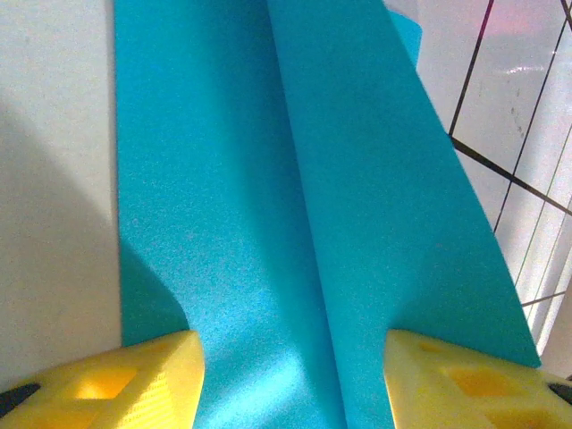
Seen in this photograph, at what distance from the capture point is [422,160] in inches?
2.75

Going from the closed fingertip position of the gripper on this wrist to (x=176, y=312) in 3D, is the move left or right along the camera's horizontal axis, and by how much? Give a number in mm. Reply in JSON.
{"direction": "left", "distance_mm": 27}

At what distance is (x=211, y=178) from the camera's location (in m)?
0.081

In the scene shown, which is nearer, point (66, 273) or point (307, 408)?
point (66, 273)

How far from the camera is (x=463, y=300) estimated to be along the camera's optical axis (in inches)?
2.86

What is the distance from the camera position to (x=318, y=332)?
0.120m

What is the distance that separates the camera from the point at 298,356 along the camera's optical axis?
0.116 meters

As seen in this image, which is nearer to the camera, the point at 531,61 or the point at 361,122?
the point at 361,122

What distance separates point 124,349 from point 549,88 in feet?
0.897

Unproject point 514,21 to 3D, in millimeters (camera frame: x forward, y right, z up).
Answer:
(165, 108, 92)

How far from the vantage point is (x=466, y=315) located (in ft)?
0.240

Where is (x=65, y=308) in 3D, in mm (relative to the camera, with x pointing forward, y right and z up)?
(69, -43, -18)

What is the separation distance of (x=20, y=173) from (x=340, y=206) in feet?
0.218

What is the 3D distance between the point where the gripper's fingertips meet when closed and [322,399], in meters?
0.049

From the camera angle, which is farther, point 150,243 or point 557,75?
point 557,75

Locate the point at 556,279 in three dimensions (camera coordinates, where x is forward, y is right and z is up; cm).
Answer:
(42.7, 33.2, -7.6)

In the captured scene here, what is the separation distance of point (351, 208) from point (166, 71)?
51mm

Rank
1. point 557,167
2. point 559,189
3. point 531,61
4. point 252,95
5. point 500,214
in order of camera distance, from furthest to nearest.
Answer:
point 559,189 > point 557,167 > point 500,214 > point 531,61 > point 252,95

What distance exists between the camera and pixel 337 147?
0.273 feet

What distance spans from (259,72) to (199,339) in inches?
2.66

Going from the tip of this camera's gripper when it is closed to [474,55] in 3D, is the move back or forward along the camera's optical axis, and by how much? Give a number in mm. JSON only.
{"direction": "forward", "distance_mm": 54}

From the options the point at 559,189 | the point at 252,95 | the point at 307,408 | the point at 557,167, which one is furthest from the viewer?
the point at 559,189

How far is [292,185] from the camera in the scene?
0.098 metres

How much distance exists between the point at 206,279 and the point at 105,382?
1.18 inches

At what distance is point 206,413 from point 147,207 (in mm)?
61

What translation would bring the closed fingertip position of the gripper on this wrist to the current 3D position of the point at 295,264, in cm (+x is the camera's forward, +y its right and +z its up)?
(1.2, 0.2, 2.0)

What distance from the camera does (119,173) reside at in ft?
0.226
